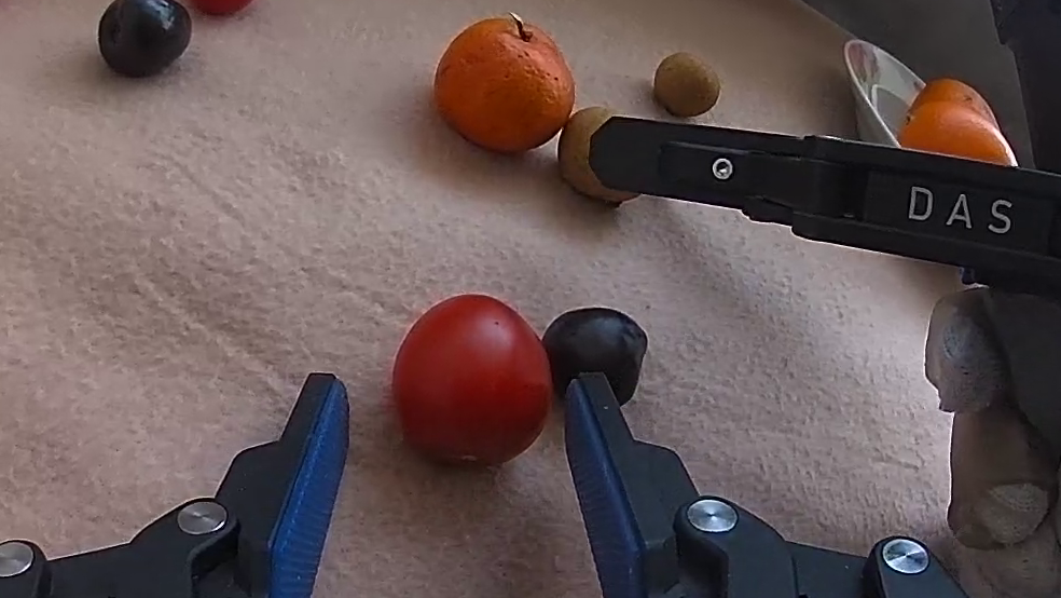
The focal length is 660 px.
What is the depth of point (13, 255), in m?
0.113
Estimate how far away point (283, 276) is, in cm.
13.8
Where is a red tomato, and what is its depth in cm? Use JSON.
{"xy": [472, 391], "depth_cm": 11.4}
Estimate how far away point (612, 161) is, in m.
0.160
